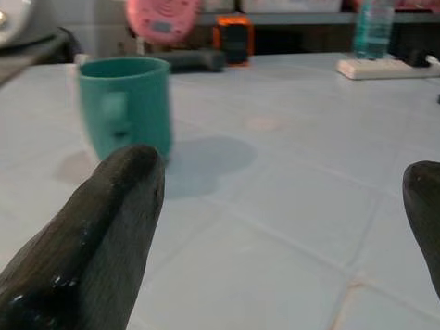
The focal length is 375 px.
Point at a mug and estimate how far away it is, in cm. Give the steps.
Location: (126, 108)
Edge pixels: (80, 108), (170, 108)
Size in the image = 170 - 80 = 90 px
Physical size: about 7.6 cm
Depth = focal length * physical size / size in the image = 375 * 7.6 / 90 = 31.7 cm
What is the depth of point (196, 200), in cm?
31.6
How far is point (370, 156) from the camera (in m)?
0.392
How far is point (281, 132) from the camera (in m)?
0.439
